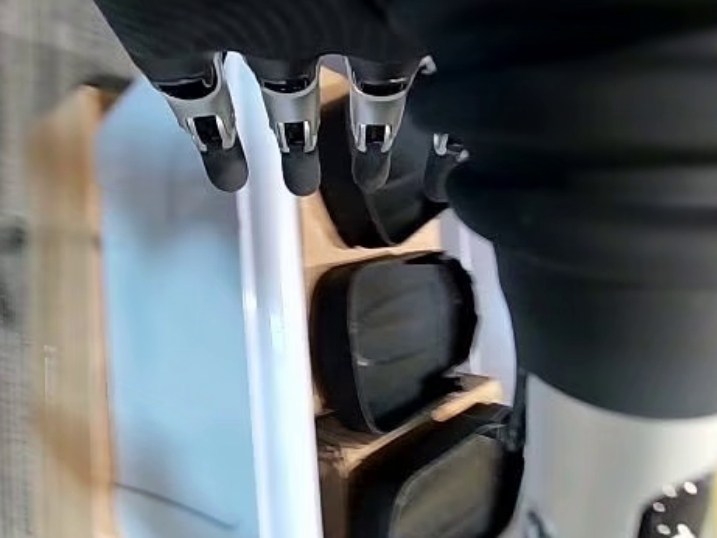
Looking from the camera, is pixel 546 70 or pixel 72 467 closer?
pixel 546 70

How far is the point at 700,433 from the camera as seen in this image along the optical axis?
64 millimetres

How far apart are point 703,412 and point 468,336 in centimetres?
52.5

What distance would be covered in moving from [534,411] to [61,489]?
0.647 m

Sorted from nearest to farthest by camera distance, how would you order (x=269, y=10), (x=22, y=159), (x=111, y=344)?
(x=269, y=10) → (x=111, y=344) → (x=22, y=159)

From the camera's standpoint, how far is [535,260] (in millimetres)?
65

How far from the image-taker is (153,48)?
93 millimetres

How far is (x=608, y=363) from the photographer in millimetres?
63

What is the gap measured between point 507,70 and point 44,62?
2.634ft

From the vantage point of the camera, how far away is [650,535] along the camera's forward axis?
70 millimetres

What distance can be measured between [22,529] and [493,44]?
781 mm

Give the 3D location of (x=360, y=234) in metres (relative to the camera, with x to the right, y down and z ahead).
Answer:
(0.001, -0.032, 0.443)

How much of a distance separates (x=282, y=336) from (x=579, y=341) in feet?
0.702

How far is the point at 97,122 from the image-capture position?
1.654 feet

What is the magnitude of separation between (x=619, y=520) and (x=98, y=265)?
20.54 inches

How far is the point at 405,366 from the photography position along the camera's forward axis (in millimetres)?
480

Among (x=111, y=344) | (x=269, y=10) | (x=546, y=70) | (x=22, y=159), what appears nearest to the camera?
(x=546, y=70)

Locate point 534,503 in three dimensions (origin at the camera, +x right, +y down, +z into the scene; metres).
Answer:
(0.028, 0.038, 0.080)

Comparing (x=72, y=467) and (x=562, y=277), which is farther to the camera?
(x=72, y=467)

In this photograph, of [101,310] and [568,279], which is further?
[101,310]

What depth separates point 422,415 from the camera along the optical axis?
454 mm

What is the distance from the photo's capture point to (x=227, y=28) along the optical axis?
0.276ft

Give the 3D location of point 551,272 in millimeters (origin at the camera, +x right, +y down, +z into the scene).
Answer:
(24, 1, 64)
